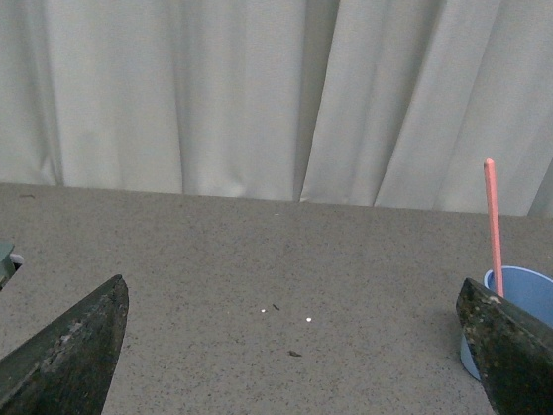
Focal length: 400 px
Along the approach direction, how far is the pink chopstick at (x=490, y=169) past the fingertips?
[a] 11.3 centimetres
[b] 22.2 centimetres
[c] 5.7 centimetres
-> [b]
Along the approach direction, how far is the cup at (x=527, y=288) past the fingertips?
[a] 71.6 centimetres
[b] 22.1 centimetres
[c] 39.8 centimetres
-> [b]
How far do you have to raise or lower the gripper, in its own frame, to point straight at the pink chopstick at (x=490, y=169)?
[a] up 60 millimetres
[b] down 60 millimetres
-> [b]
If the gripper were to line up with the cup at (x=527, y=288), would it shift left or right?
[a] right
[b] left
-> [a]
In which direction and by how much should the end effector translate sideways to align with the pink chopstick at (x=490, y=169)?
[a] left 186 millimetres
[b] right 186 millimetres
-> [b]
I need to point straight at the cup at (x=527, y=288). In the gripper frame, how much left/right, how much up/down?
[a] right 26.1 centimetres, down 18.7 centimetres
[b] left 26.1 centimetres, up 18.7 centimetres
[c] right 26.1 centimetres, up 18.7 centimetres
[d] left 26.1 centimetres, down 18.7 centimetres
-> [a]
